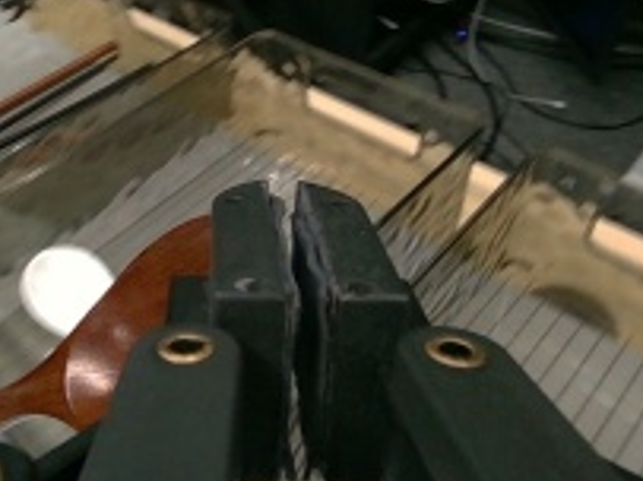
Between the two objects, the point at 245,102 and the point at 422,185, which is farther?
the point at 245,102

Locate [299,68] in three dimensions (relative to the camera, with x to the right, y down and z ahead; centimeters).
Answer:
(-1.4, -10.5, 41.6)

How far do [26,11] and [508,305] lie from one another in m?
0.38

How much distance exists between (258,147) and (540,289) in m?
0.19

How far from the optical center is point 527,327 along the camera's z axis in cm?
36.6

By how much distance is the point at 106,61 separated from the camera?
0.52 meters

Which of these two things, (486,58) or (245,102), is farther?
(486,58)

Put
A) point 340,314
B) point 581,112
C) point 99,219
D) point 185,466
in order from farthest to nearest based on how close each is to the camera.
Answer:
point 581,112
point 99,219
point 340,314
point 185,466

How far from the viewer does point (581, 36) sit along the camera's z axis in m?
1.53

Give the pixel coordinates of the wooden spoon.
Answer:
(64, 368)

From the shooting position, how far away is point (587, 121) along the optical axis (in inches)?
60.79

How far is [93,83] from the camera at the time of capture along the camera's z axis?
50.2 centimetres

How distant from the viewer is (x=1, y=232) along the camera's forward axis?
33.9 cm

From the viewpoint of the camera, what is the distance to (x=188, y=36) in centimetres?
46.8

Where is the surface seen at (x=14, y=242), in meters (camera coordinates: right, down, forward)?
(-0.165, 0.002, 0.352)

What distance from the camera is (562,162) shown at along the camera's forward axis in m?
0.34

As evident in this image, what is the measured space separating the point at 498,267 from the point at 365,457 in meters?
0.32

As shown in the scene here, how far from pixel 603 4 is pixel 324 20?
0.56 meters
